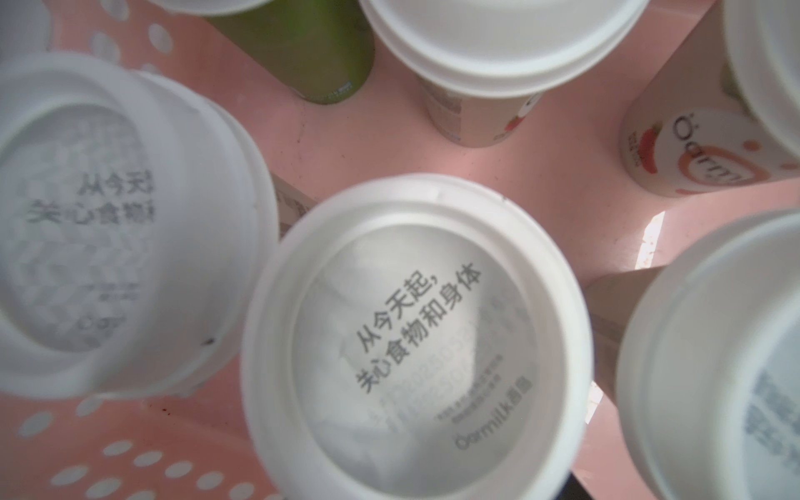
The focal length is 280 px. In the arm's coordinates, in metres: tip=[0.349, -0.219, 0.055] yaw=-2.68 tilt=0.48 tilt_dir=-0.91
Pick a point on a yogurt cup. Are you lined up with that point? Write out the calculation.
Yogurt cup: pixel (709, 134)
Going straight down, the gripper lands at: (427, 379)
Gap right in the image ≈ 0.086 m
Gap up in the image ≈ 0.087 m
Image right, in the arm's axes = (cos(yaw), sin(yaw)) = (cos(-2.68), sin(-2.68)) = (-0.895, -0.445)
Image up, in the arm's axes = (-sin(yaw), cos(yaw)) = (0.445, -0.895)
Move = gap right * image right + gap up * image up = 0.086 * (-0.895, -0.445) + 0.087 * (0.445, -0.895) = (-0.038, -0.116) m
Target = tip + move = (0.349, -0.219) + (-0.038, -0.116) = (0.311, -0.335) m
Length of the move = sqrt((-0.038)^2 + (-0.116)^2) = 0.122 m
Lined up (within 0.02 m)? 0.122 >= 0.02, so no
